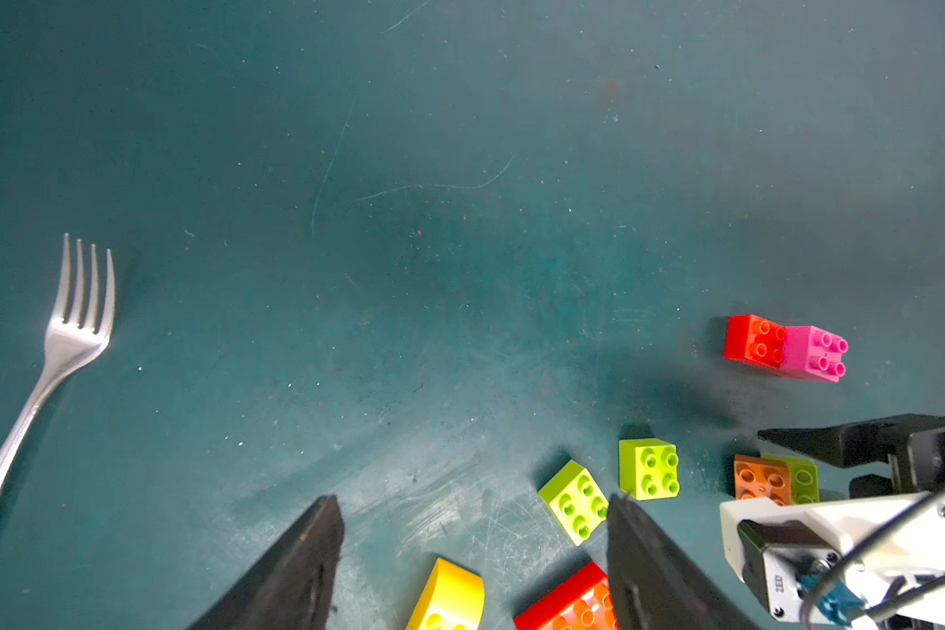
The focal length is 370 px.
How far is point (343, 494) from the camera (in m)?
0.215
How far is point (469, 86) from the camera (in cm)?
25.3
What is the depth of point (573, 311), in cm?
25.8
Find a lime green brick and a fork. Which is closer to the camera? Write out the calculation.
Lime green brick: at (573, 496), depth ≈ 23.4 cm
Fork: at (75, 341), depth ≈ 18.8 cm
Compare the depths: 18.8 < 23.4
Closer to the camera: fork
